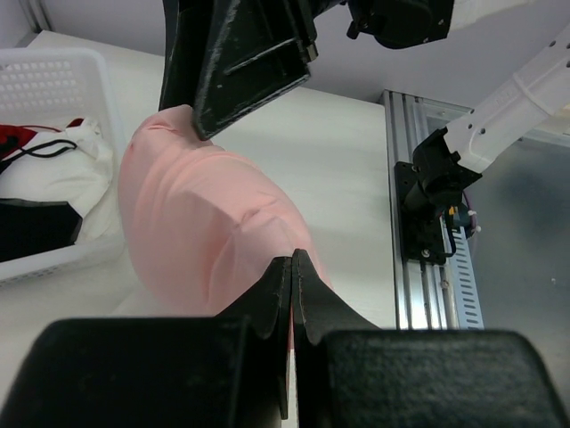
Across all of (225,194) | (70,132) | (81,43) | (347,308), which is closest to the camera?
(347,308)

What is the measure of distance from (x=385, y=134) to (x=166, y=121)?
0.58 metres

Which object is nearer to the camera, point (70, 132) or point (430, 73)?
point (70, 132)

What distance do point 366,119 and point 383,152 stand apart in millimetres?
93

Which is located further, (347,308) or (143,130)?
(143,130)

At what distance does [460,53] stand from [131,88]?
0.64m

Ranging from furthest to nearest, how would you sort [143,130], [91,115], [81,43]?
[81,43]
[91,115]
[143,130]

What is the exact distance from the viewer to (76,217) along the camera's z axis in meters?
0.42

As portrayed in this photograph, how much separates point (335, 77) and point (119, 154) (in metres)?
0.50

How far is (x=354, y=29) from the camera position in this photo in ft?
0.91

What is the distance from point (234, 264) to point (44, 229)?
1.136 ft

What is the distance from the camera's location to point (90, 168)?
0.45 meters

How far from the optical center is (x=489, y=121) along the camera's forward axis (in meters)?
0.41

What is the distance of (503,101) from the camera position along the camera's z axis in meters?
0.40

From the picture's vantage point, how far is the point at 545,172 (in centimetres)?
71.2

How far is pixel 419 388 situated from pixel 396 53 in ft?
2.53

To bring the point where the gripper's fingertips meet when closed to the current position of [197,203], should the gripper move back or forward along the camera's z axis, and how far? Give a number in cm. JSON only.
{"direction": "forward", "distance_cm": 2.0}

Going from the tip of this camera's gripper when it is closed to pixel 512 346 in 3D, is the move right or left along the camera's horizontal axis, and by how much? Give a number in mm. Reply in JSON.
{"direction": "right", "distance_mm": 20}

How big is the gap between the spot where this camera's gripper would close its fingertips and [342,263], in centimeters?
38.1

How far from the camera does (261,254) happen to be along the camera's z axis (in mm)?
147

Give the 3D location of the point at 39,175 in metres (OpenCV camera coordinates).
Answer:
(-0.300, -0.047, 0.412)

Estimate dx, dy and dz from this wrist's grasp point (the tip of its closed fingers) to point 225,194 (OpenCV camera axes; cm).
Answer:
(-3.1, -2.9, 1.7)

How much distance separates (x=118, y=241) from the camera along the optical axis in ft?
1.20

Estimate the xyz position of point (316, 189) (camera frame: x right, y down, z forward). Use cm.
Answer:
(4.5, -4.2, 58.5)

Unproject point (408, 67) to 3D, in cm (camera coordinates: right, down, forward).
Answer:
(24.6, -30.5, 71.6)

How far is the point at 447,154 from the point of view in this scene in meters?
0.46

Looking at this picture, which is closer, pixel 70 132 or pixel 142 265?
pixel 142 265
